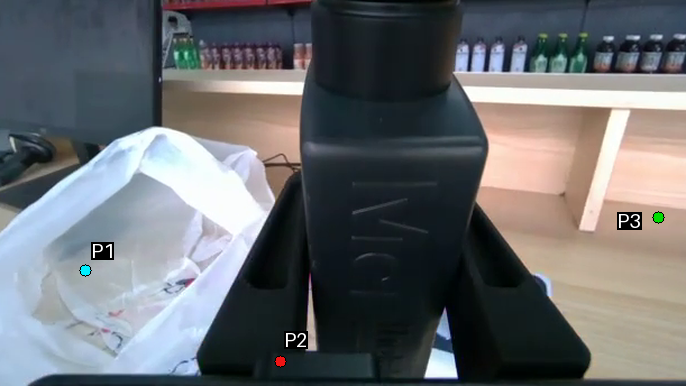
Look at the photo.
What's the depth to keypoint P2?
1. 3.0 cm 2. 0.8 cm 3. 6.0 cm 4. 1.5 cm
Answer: 3
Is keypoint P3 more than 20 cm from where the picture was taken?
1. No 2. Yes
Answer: 2
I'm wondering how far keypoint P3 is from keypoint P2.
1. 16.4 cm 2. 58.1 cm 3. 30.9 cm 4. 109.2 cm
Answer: 2
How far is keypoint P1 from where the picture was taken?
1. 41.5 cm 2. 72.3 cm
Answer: 1
